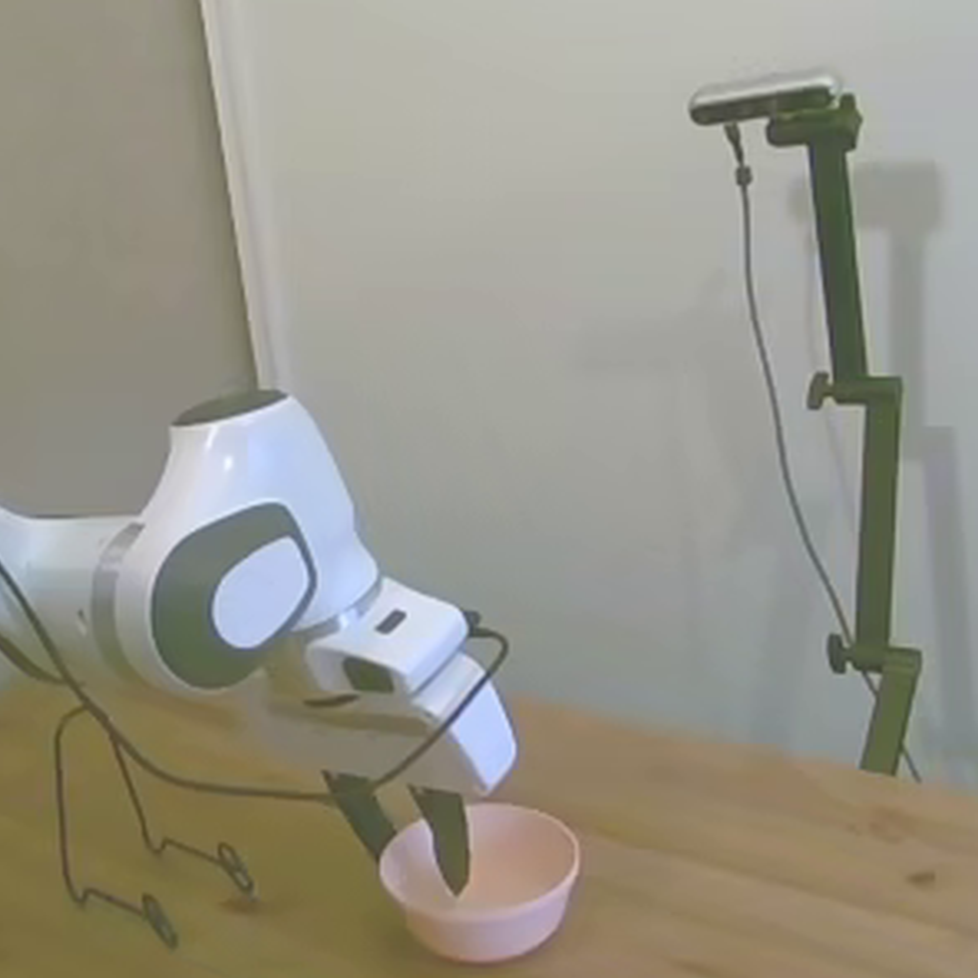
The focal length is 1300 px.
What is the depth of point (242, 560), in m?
0.661
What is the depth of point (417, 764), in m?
0.764
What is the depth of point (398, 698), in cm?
72.9
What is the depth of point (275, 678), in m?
0.766
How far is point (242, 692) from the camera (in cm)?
84.2
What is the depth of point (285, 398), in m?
0.721
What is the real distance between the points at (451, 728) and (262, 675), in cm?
15.0
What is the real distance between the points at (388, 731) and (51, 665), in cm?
19.9
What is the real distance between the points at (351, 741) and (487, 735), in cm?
9.9
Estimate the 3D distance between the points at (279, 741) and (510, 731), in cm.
17.1
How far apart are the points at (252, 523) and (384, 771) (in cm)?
20.4
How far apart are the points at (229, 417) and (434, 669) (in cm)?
17.9
